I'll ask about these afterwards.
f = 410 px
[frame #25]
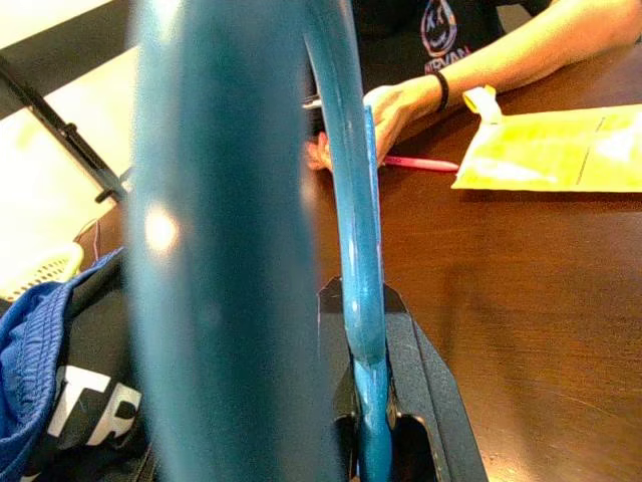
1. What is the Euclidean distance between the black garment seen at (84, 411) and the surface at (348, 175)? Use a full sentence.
Measured point to point, the black garment seen at (84, 411) and the surface at (348, 175) are 22.0 cm apart.
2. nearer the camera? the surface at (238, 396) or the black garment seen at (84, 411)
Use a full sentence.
Between the black garment seen at (84, 411) and the surface at (238, 396), the nearer to the camera turns out to be the surface at (238, 396).
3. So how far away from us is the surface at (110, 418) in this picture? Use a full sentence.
The distance from the camera to the surface at (110, 418) is 22.0 cm.
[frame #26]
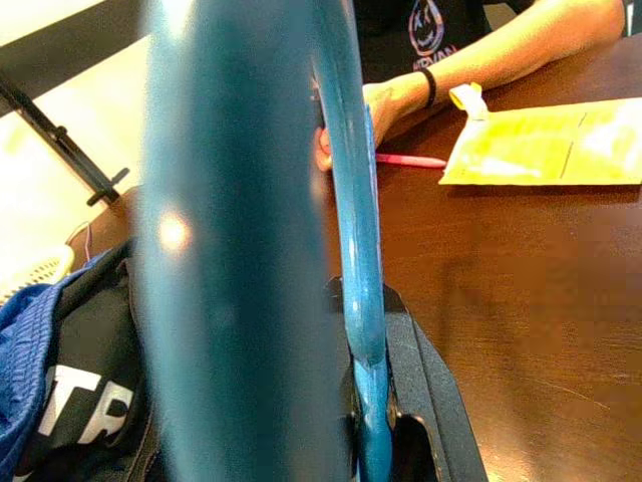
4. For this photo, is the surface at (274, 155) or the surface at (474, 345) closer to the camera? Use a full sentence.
Weighing the surface at (274, 155) against the surface at (474, 345) for camera distance, the nearer is the surface at (274, 155).
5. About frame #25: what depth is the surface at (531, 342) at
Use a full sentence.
Along the camera's viewing axis, the surface at (531, 342) is 22.1 cm out.
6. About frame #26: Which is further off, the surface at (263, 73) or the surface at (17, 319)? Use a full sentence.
Of the surface at (263, 73) and the surface at (17, 319), the more remote from the camera is the surface at (17, 319).
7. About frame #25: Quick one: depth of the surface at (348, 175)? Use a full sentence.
Seen from the camera, the surface at (348, 175) lies at a depth of 6.3 cm.
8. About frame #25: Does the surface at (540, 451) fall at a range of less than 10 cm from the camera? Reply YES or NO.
NO.
